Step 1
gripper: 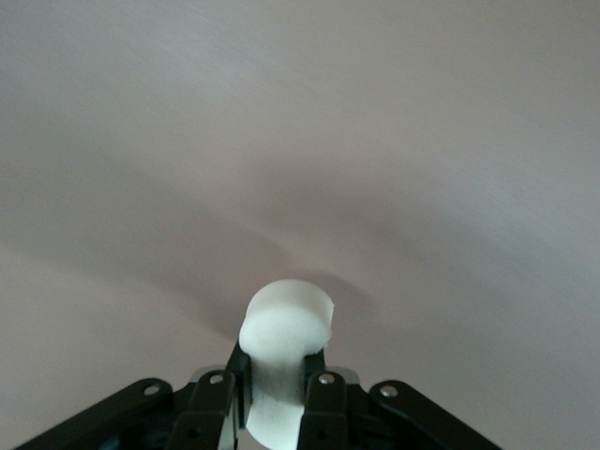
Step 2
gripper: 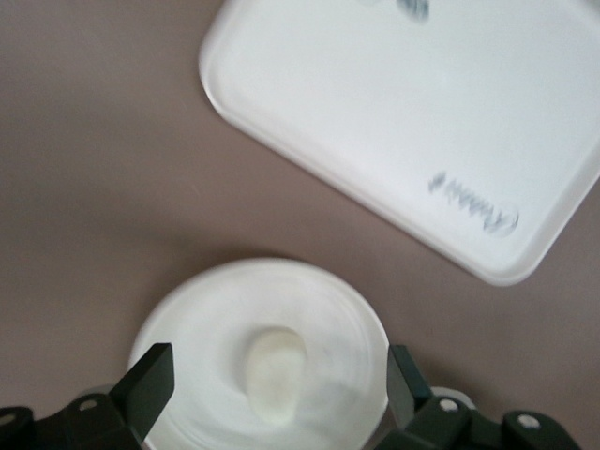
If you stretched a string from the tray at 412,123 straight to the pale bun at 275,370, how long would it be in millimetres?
Somewhere around 215 mm.
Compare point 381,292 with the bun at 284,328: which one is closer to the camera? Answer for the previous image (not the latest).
the bun at 284,328
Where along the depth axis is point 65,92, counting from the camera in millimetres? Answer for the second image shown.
It's 236 mm away.
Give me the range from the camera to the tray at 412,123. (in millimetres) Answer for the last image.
It's roughly 268 mm from the lens.
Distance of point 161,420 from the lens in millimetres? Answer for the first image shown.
Its depth is about 106 mm.
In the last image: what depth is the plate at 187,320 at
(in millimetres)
The camera is 265 mm from the plate at 187,320.
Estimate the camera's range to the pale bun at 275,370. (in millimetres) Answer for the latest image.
It's 281 mm away.
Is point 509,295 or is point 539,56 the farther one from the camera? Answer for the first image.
Point 509,295.
